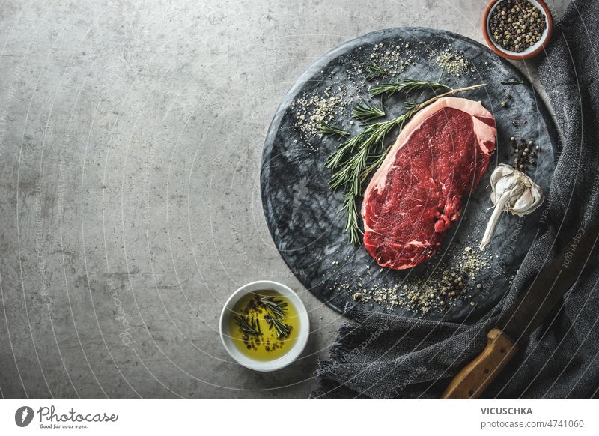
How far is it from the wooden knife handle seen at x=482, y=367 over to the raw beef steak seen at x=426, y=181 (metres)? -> 0.206m
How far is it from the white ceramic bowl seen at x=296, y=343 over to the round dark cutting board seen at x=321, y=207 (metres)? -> 0.152m
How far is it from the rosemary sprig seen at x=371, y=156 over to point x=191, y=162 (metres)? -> 0.203m
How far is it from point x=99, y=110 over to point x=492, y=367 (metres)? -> 0.514m
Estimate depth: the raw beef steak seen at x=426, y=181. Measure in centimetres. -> 77.8cm
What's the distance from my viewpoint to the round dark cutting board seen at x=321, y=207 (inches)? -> 31.1in
